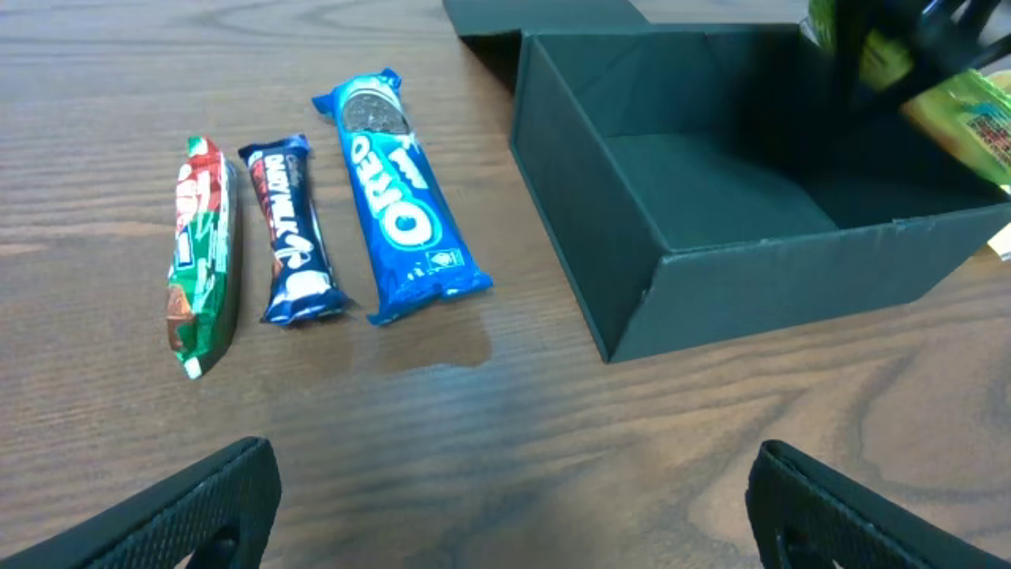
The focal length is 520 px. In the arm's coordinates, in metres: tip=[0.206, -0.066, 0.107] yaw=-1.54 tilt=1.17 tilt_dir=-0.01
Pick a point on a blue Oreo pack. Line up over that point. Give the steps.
Blue Oreo pack: pixel (427, 269)
Going straight down, the gripper lands: below the picture
Error right in the picture ~ -0.028 m
Error up in the picture ~ 0.124 m
Picture right, in the arm's axes = (cos(yaw), sin(yaw)) = (cos(-1.54), sin(-1.54)) = (0.031, -1.000)
Picture up, in the arm's axes = (-sin(yaw), cos(yaw)) = (1.000, 0.031)
Move = error right * picture right + error up * picture up = -0.028 * (0.031, -1.000) + 0.124 * (1.000, 0.031) = (0.123, 0.032) m
New position = tip + move = (0.206, -0.066) + (0.123, 0.032) = (0.329, -0.034) m
Distance to move = sqrt(0.123**2 + 0.032**2) = 0.127 m
Already lined up (within 0.02 m)? 0.127 >= 0.02, so no
